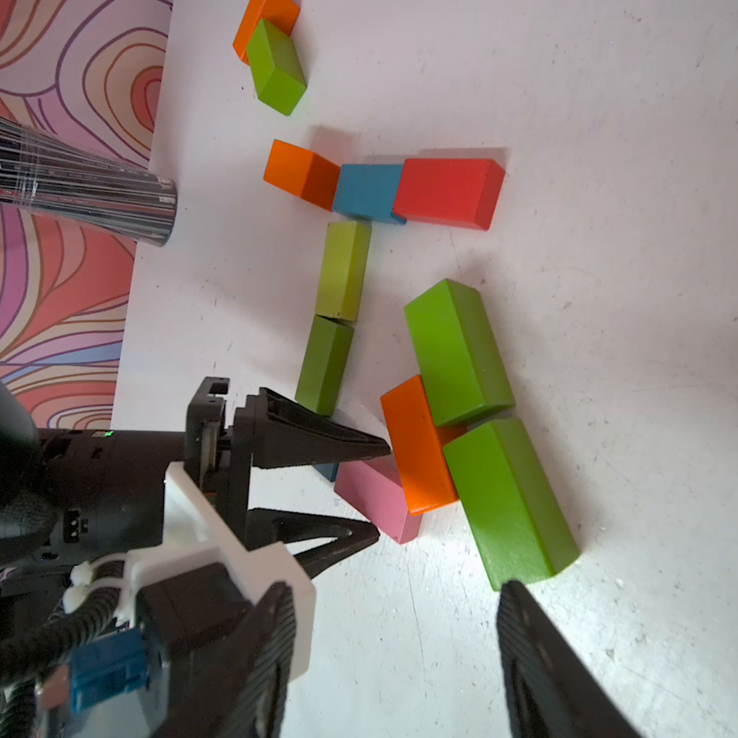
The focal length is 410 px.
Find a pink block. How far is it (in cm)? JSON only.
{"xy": [368, 485], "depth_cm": 24.2}
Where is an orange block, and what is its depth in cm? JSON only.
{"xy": [417, 439], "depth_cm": 20.6}
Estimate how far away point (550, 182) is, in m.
0.196
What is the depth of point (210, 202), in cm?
45.6
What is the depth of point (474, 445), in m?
0.182
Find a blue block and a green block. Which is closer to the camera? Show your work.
Blue block: pixel (368, 186), depth ≈ 26.1 cm
Green block: pixel (527, 547), depth ≈ 16.3 cm
Depths: 16.3 < 26.1
Answer: green block
